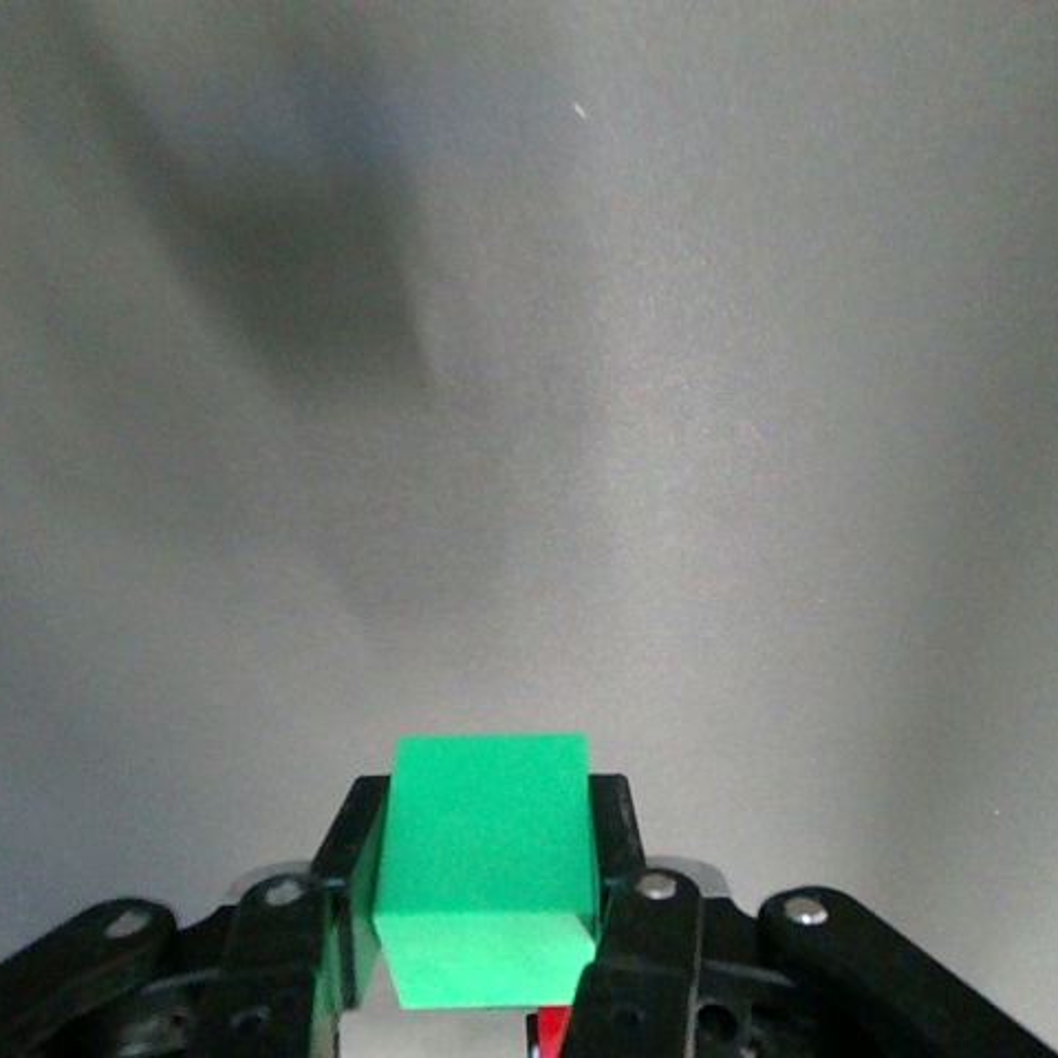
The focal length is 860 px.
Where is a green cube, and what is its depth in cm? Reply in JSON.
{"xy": [488, 860], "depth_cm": 13.8}
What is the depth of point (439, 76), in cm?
16.4
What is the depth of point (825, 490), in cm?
24.2
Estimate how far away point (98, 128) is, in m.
0.165
